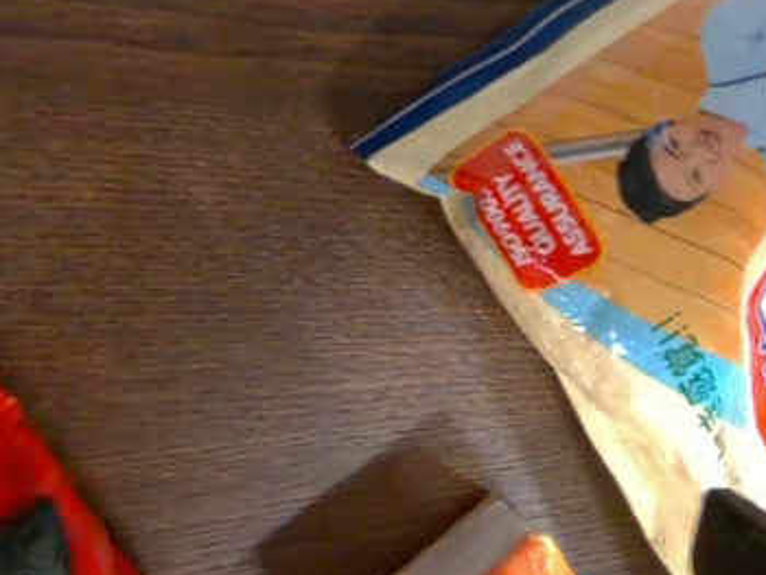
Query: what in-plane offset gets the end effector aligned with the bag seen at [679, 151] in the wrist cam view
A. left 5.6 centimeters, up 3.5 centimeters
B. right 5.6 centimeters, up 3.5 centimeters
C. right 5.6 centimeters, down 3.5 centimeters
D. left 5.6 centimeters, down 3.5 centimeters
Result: B
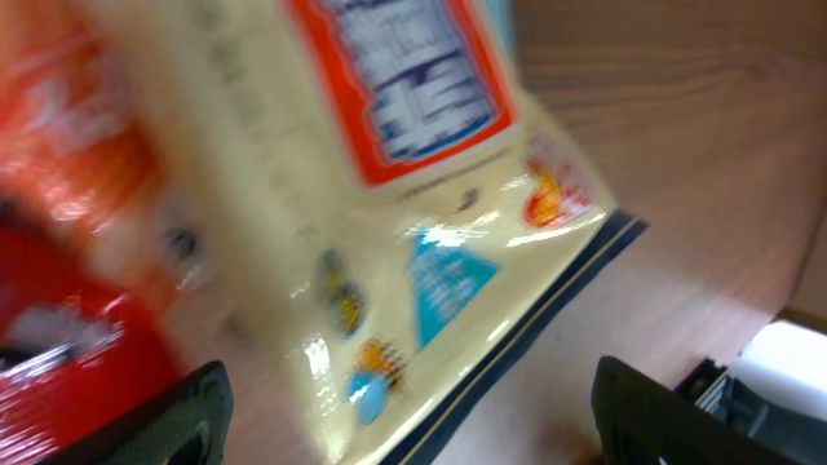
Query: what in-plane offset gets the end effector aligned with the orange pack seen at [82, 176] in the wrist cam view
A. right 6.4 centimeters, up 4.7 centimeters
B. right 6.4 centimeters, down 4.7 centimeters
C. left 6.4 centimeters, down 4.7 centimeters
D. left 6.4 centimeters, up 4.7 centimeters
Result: D
